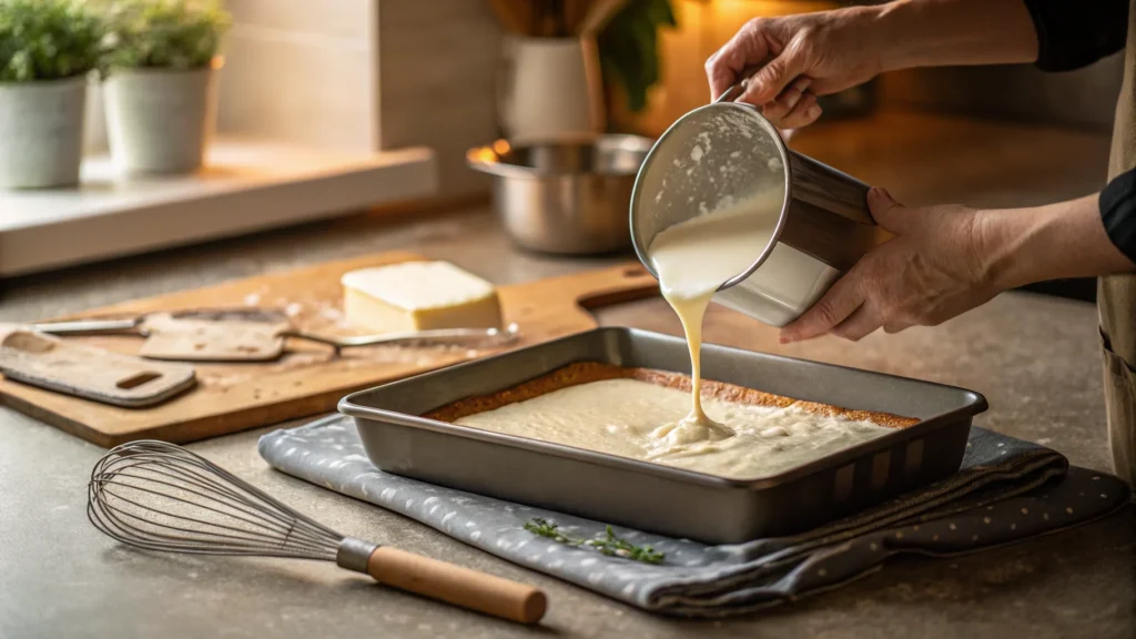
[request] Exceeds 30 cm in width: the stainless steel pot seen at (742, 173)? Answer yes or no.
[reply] no
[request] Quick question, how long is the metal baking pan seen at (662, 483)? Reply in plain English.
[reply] I'd put the metal baking pan seen at (662, 483) at 32.5 cm.
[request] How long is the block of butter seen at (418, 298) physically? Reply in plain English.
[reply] Approximately 10.7 cm.
